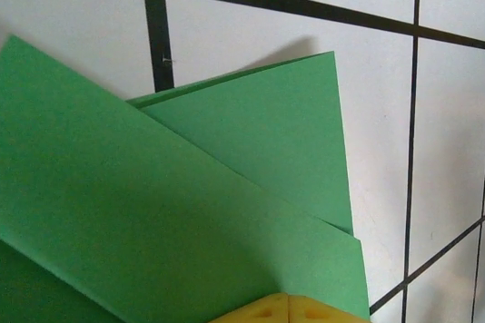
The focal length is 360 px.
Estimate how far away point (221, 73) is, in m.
0.074
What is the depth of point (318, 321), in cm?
7.6
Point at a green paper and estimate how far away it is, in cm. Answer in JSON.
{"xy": [102, 195], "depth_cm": 5.8}
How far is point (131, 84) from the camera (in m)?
0.061
